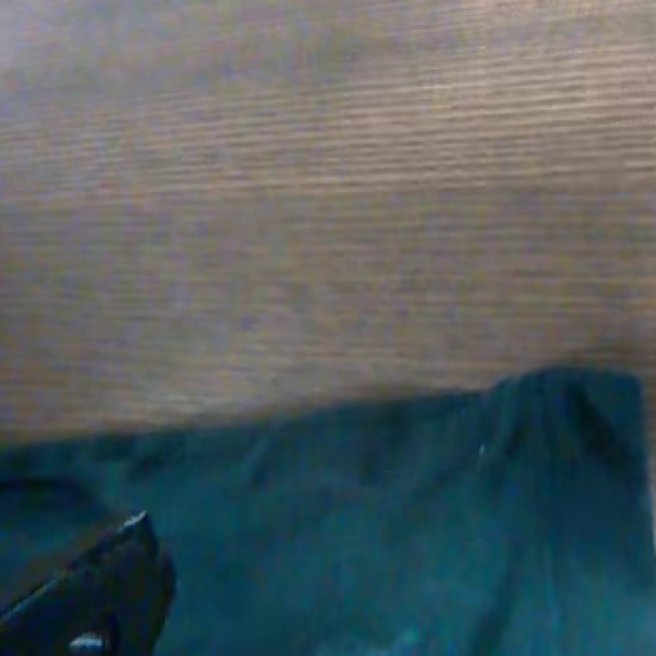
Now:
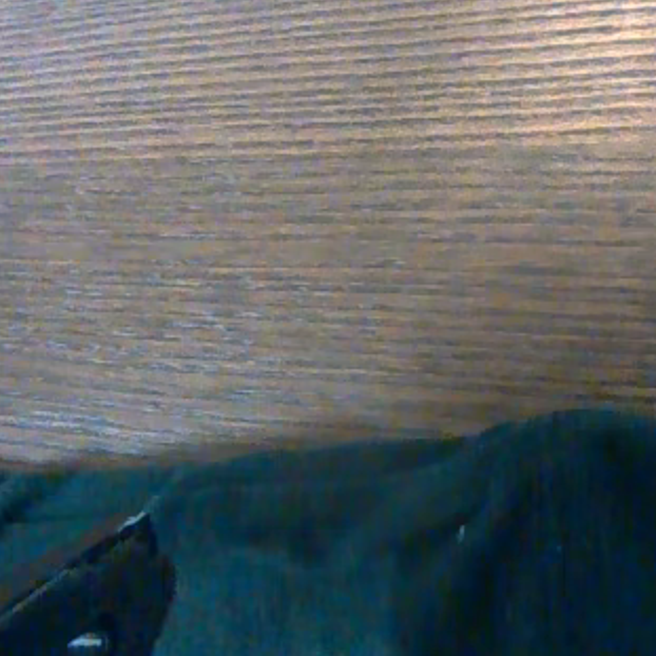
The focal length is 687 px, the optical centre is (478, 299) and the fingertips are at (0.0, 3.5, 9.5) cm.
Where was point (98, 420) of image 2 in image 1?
[205, 392]
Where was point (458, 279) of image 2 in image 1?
[472, 280]
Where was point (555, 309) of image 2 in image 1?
[541, 299]
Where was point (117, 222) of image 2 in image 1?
[211, 246]
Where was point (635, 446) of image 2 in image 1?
[597, 391]
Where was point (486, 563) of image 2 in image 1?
[498, 471]
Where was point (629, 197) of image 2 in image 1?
[592, 219]
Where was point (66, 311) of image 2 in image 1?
[176, 313]
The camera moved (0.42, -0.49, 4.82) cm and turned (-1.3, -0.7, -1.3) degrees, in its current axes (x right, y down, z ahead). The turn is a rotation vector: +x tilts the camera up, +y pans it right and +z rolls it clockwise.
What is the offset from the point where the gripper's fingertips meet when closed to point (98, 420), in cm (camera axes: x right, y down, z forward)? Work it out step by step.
Same point in image 1: (205, 392)
Lens distortion: small
Corrected for the turn = (205, 392) rotated by (1.3, 0.7, 1.3) degrees = (214, 370)
Shift in x = 214 - 98 = 116 px
Pixels from centre = 214 - 478 = -264 px
Depth = (focal length · move right - pixels from centre · move ahead) / shift = (687 · 0.42 - (-264) · 4.82) / 116 = (288.54 - (-1272.48)) / 116 = 1561.02 / 116 = 13.5 cm
Right of the camera = (x - centre x) · depth / focal length = (98 - 478) · 13.5 / 687 = -7.5 cm
Down from the camera = (y - centre y) · depth / focal length = (420 - 299) · 13.5 / 687 = 2.4 cm
From the fingertips = (right, down, depth) - fingertips = (-7.5, 2.4, 13.5) - (0.0, 3.5, 9.5) = (-7.5, -1.1, 4.0) cm
Between the fingers? no
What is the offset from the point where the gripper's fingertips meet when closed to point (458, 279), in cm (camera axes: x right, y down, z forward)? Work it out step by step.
Same point in image 1: (472, 280)
Lens distortion: small
Corrected for the turn = (472, 280) rotated by (1.3, 0.7, 1.3) degrees = (481, 264)
Shift in x = 481 - 458 = 23 px
Pixels from centre = 481 - 478 = 3 px
Depth = (focal length · move right - pixels from centre · move ahead) / shift = (687 · 0.42 - 3 · 4.82) / 23 = (288.54 - 14.46) / 23 = 274.08 / 23 = 11.9 cm
Right of the camera = (x - centre x) · depth / focal length = (458 - 478) · 11.9 / 687 = -0.3 cm
Down from the camera = (y - centre y) · depth / focal length = (279 - 299) · 11.9 / 687 = -0.3 cm
From the fingertips = (right, down, depth) - fingertips = (-0.3, -0.3, 11.9) - (0.0, 3.5, 9.5) = (-0.3, -3.8, 2.4) cm
Between the fingers? no
